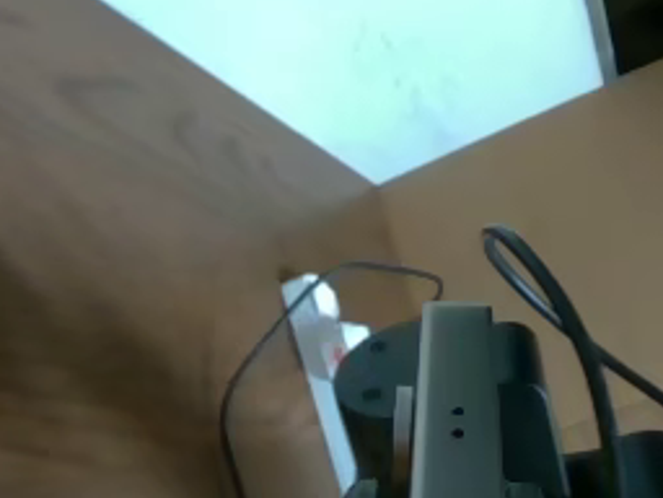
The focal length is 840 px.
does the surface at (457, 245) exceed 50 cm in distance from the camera yes
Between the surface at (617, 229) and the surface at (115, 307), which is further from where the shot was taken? Looks like the surface at (617, 229).
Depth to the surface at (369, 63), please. The depth is 88.3 cm.
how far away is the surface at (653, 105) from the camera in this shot About 104.7 cm from the camera.
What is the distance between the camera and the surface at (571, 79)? Its depth is about 106.1 cm.
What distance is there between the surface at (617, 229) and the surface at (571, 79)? Around 20.5 cm.
